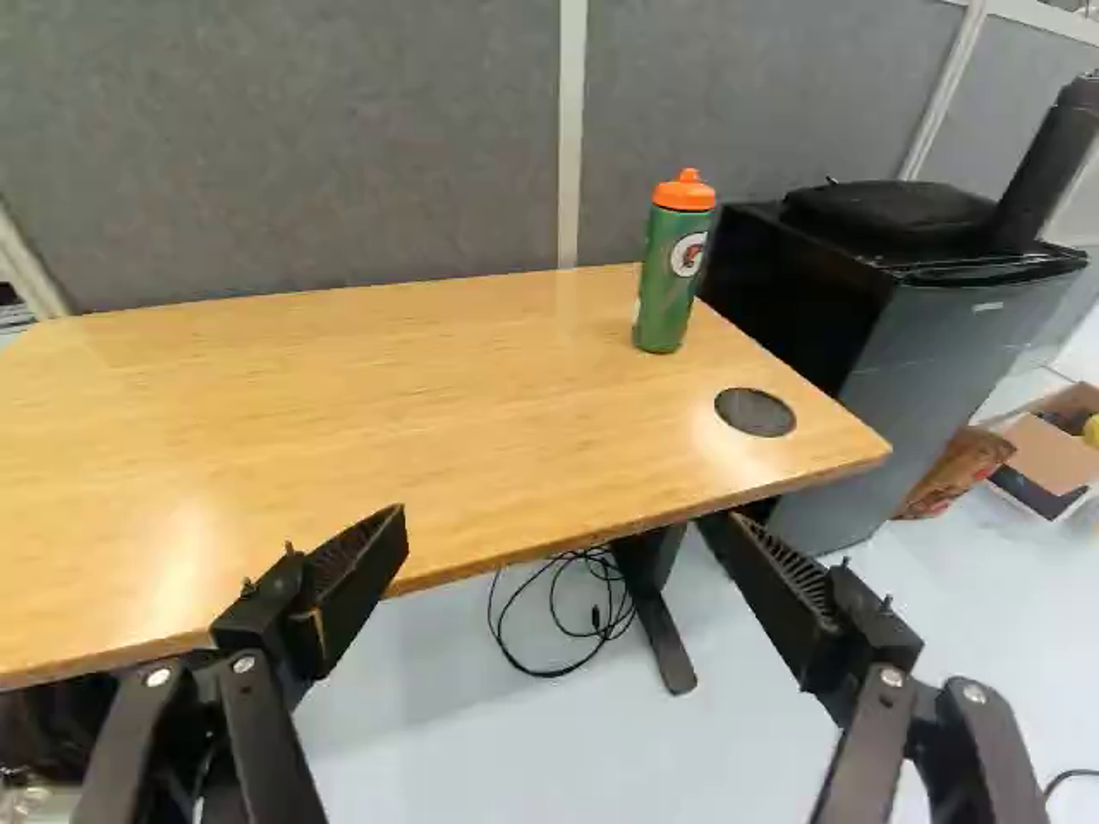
Operator: Any idea how wide the green bottle is?
1. 4 centimeters 2. 7 centimeters
Robot: 2. 7 centimeters
